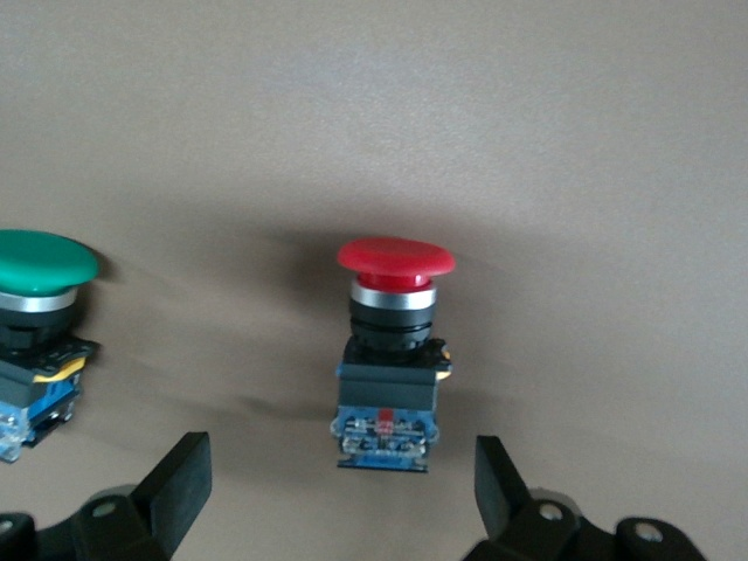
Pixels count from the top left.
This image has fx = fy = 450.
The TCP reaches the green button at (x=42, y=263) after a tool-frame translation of 10 centimeters left, 7 centimeters up and 1 centimeter back.
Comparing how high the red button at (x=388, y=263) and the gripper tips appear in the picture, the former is higher.
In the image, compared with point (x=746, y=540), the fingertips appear higher.
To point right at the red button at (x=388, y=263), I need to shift 1 centimeter right and 7 centimeters up.
